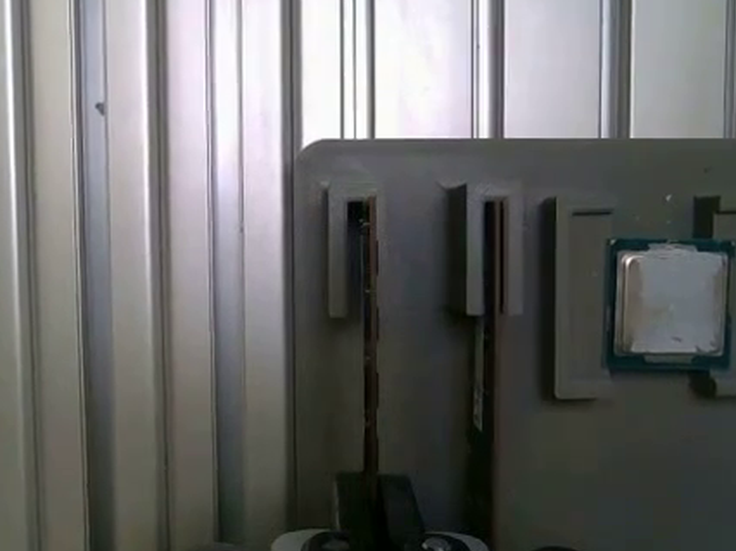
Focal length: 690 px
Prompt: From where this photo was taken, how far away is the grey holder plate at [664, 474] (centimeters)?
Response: around 20.4 centimeters

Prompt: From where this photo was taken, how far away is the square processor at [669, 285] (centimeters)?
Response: around 18.8 centimeters

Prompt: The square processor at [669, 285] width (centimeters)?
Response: around 3.5 centimeters

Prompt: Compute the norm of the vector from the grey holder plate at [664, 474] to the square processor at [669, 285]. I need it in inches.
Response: around 2.3 inches

